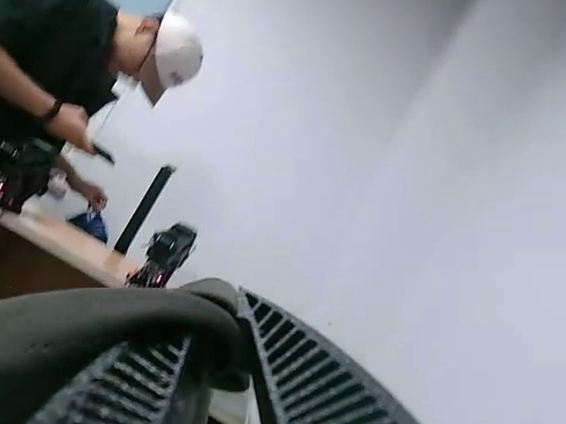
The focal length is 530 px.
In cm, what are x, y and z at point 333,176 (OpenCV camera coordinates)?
(19.8, -13.9, 206.8)

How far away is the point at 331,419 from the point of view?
0.292 ft

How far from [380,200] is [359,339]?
52.0cm

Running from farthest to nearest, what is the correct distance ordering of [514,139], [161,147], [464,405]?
[161,147]
[514,139]
[464,405]

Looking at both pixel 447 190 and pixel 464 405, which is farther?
pixel 447 190

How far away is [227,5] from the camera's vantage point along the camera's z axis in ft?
6.863

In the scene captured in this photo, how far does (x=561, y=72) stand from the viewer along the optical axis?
5.612 ft

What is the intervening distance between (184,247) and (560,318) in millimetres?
809

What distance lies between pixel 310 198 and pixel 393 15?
812 millimetres

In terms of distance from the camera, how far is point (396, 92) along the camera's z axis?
2113 millimetres

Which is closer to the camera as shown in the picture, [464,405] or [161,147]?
[464,405]

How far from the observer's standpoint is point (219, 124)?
6.712ft

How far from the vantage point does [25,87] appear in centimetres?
105.1

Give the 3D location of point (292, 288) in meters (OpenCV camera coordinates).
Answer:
(0.038, 0.291, 2.020)

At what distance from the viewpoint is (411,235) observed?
184.6 centimetres

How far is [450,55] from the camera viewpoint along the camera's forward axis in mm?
1979

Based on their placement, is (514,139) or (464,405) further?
(514,139)

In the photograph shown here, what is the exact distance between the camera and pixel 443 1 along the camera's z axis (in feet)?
7.088

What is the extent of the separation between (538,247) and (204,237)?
3.784ft

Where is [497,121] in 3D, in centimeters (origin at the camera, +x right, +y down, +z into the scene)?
(75.1, -31.6, 187.8)

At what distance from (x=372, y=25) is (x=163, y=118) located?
35.80 inches

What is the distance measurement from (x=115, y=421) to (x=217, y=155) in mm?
1978

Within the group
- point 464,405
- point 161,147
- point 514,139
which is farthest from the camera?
point 161,147
